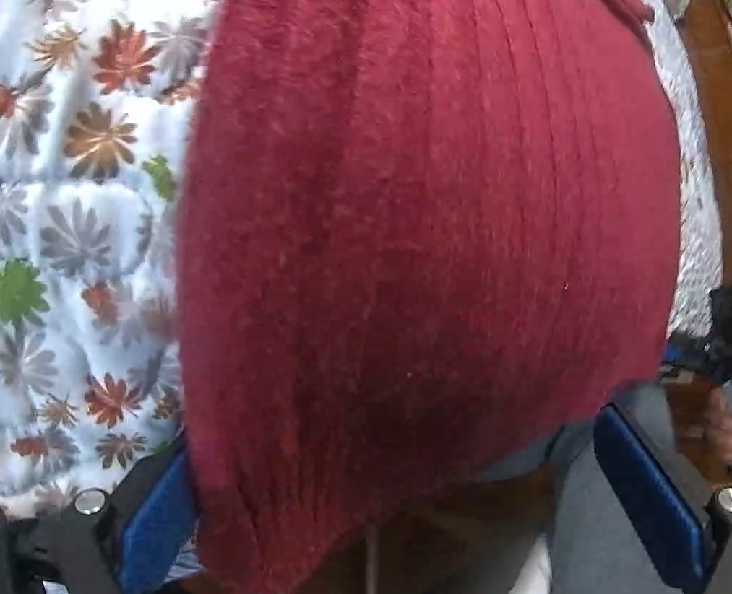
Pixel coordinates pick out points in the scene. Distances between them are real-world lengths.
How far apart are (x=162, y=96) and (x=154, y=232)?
0.089ft

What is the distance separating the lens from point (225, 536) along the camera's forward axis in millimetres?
104

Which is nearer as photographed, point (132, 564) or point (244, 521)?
point (132, 564)

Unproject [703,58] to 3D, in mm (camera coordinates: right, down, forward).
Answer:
(1464, -1076, 1340)

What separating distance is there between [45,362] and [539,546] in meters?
0.468

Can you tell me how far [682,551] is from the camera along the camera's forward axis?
0.061 meters

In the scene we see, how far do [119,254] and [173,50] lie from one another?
0.138 feet

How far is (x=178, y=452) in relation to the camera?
0.302ft

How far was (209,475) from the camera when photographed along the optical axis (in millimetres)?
96

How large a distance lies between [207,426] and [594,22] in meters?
0.329

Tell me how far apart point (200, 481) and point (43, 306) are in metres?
0.054

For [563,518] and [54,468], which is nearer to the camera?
[54,468]

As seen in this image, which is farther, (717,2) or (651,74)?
(717,2)

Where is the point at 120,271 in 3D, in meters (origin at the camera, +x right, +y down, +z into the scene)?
(-0.049, -0.005, 0.079)

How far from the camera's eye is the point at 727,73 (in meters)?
1.274

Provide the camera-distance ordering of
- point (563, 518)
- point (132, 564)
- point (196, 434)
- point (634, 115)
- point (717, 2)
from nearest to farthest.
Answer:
point (132, 564), point (196, 434), point (634, 115), point (563, 518), point (717, 2)

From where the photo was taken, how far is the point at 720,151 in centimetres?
135.9

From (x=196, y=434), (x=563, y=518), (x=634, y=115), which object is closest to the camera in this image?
(x=196, y=434)

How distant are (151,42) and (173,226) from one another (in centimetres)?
3.8

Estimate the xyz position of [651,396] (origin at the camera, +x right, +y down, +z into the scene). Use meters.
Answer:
(0.312, 0.113, 0.412)

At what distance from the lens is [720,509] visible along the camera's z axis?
6.0cm

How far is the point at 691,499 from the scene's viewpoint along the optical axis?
0.067m

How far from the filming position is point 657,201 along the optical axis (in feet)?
0.988
